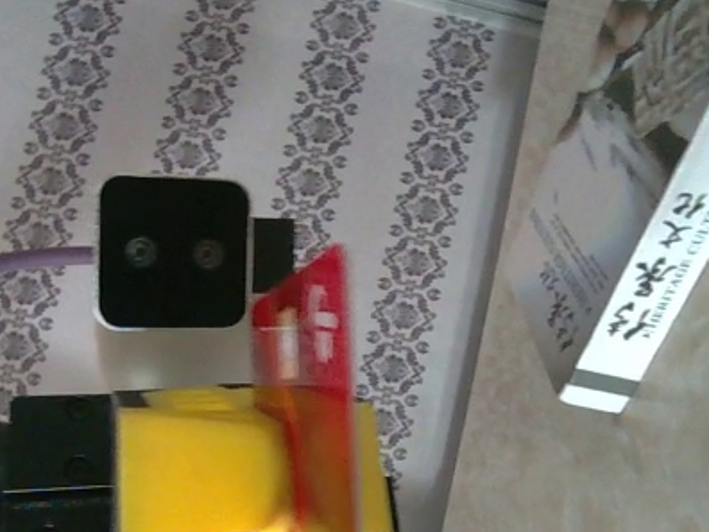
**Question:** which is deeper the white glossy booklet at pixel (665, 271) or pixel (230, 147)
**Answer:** The more distant is pixel (230, 147).

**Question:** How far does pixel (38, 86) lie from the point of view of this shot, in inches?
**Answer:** Estimated at 28.9 inches.

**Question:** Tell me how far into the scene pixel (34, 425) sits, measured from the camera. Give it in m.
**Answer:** Looks like 0.168 metres.

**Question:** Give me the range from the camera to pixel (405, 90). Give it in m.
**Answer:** Somewhere near 0.794 metres.

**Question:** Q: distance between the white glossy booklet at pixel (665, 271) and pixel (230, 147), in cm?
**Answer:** Around 49.7 centimetres.

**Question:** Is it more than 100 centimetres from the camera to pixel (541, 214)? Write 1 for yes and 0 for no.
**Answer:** 0

